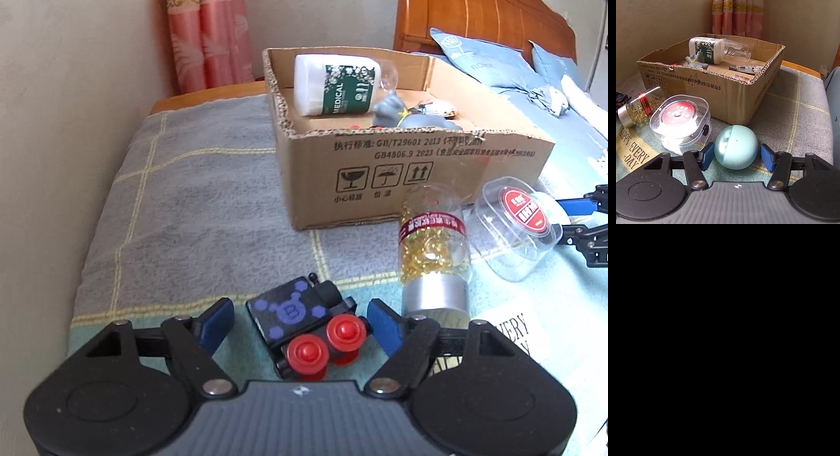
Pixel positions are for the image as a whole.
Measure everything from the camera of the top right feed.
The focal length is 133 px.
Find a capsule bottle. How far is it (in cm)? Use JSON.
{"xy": [639, 107], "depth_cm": 17.0}
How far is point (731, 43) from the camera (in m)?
0.326
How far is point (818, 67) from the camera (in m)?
1.086
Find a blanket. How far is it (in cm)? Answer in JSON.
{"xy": [795, 117], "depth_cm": 21.0}
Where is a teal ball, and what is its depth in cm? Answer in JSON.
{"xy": [736, 147], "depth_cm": 12.4}
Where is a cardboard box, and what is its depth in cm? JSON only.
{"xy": [714, 93], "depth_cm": 16.1}
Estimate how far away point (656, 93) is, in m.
0.181
